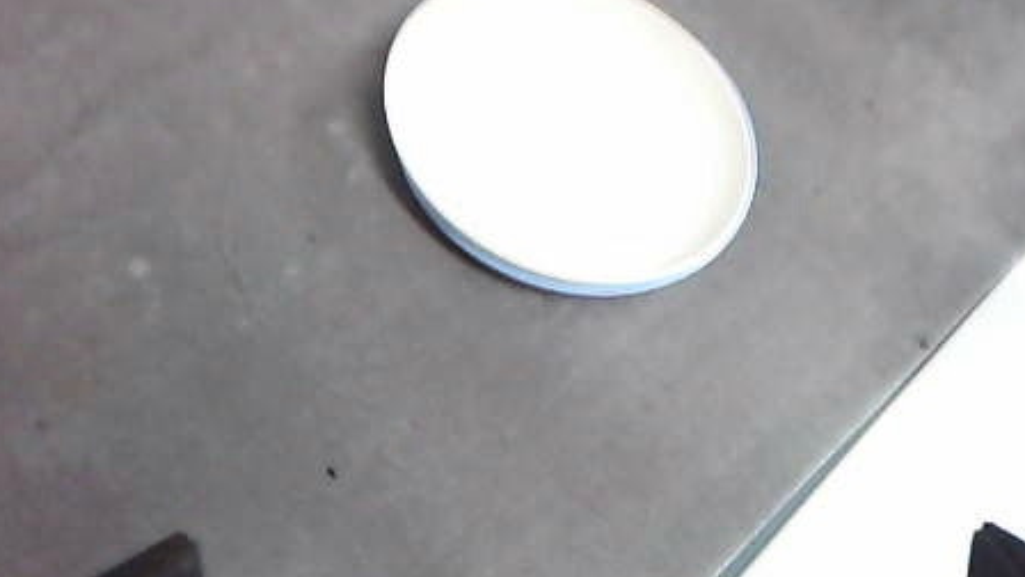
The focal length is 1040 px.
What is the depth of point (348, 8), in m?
0.592
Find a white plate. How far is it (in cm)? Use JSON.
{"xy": [575, 136], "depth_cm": 56.9}
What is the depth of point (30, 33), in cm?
53.8
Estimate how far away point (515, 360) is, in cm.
51.2
